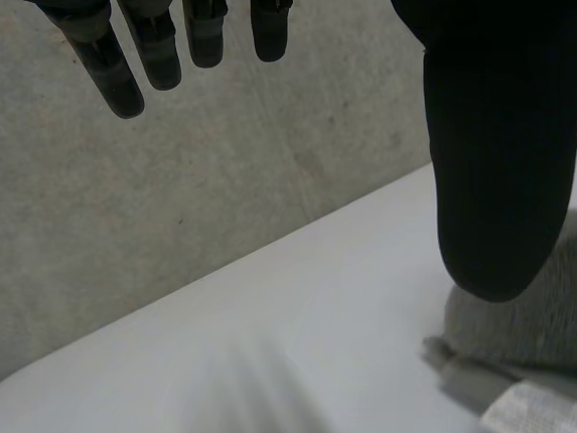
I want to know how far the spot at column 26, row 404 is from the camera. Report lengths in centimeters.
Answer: roughly 49.0 centimeters
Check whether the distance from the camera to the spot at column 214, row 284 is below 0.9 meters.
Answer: yes
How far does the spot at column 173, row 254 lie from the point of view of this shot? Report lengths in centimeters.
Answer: roughly 63.9 centimeters
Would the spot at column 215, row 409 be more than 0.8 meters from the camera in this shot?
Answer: no
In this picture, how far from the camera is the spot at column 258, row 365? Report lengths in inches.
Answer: roughly 15.9 inches
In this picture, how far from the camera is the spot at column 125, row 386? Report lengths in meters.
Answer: roughly 0.449 meters
